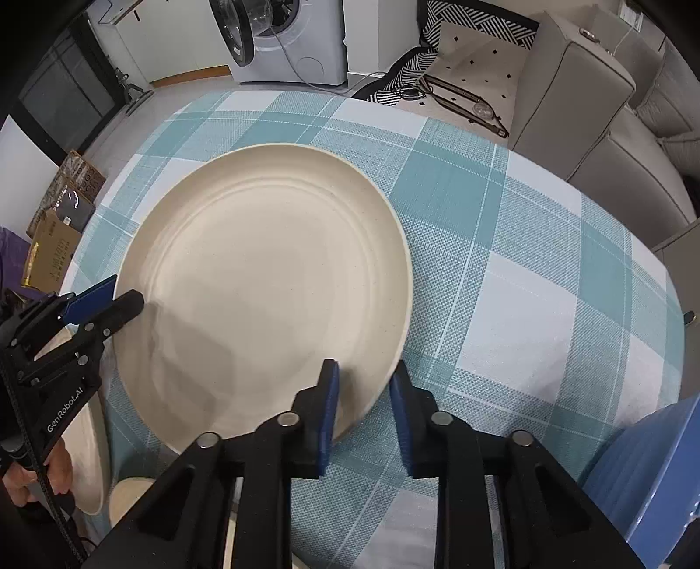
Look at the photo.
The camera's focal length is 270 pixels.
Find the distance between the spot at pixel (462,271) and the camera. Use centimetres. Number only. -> 15.3
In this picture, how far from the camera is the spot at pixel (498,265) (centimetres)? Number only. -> 15.3
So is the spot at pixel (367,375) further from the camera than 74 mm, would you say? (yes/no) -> Yes.
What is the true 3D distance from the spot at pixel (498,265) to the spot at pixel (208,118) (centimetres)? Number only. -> 31.4
